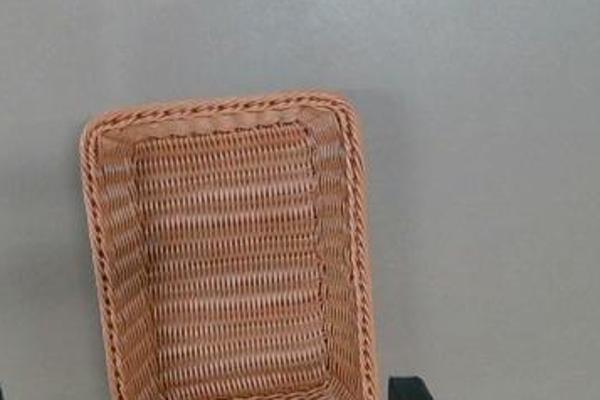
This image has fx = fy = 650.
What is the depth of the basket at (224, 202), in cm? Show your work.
Real span ~ 24.1 cm
Opposite edges: (99, 292), (367, 268)
Apparent span = sqrt((367 - 99)**2 + (292 - 268)**2) = 269 px
Distance = focal length * real span / apparent span = 650 * 24.1 / 269 = 58.2 cm
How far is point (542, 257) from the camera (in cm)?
63.4
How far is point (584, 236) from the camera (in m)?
0.630
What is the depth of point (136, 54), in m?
0.612
